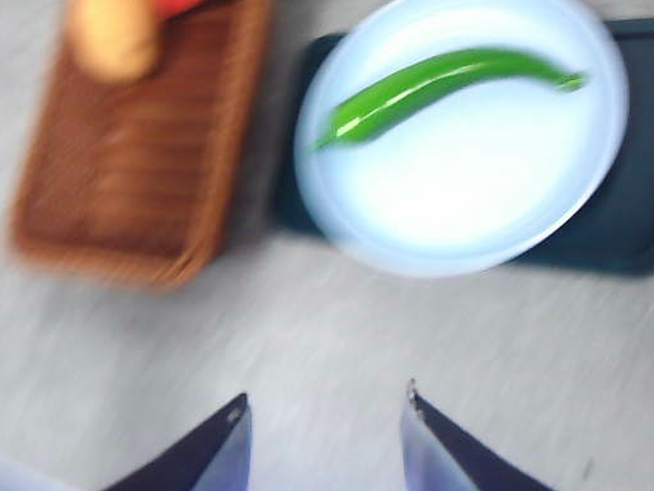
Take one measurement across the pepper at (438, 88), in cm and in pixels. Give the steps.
Physical span ≈ 14.0 cm
Edge pixels: (331, 115), (548, 62)
Span in the image = √((548 - 331)² + (115 - 62)²) = 223 px
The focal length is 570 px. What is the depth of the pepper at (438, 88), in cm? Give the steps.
Depth = focal length · physical span / span in the image = 570 · 14.0 / 223 = 35.8 cm
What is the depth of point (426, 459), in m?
0.110
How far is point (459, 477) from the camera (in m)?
0.093
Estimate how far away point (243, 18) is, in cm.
40.1
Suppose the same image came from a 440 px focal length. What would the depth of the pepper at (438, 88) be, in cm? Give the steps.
Depth = focal length · physical span / span in the image = 440 · 14.0 / 223 = 27.6 cm
